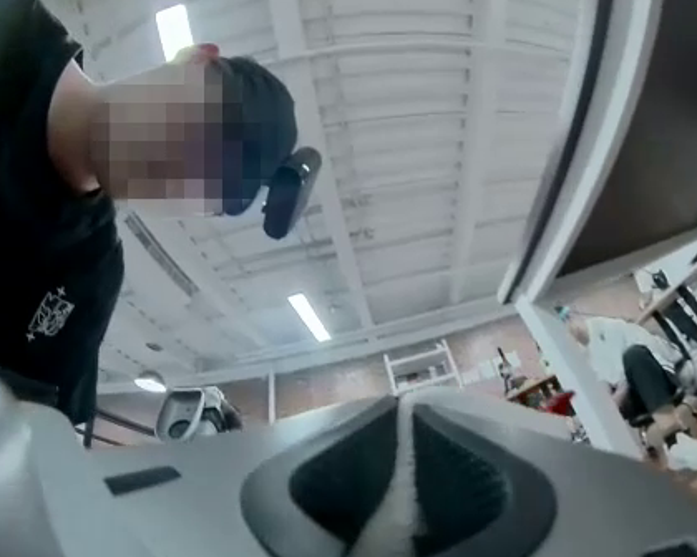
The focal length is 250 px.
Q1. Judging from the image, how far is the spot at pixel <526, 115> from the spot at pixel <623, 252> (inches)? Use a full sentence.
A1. The actual distance between the spot at pixel <526, 115> and the spot at pixel <623, 252> is close to 109.9 in.

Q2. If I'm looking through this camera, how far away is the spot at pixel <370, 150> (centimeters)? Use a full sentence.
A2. The spot at pixel <370, 150> lies at roughly 242.3 cm from the camera.

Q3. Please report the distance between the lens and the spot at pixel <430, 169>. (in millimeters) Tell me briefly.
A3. The spot at pixel <430, 169> sits 2619 mm from the camera.

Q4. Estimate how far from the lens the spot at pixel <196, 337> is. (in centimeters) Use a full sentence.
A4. The z-distance from the camera to the spot at pixel <196, 337> is 445.2 cm.

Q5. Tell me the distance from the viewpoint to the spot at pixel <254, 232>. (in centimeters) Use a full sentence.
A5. From where the picture was taken, the spot at pixel <254, 232> is about 306.1 cm away.

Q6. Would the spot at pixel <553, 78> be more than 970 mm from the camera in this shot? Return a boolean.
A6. True

